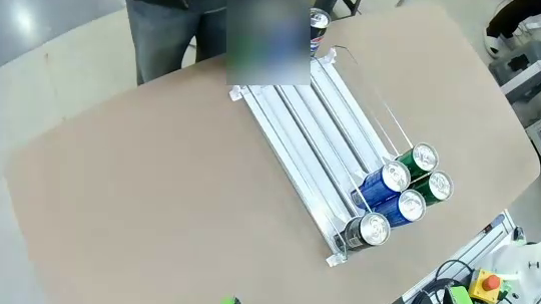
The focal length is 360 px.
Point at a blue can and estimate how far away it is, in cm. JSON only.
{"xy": [384, 184], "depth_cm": 56.8}
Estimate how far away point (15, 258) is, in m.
1.141
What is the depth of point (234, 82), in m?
0.667
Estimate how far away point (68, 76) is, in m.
1.389
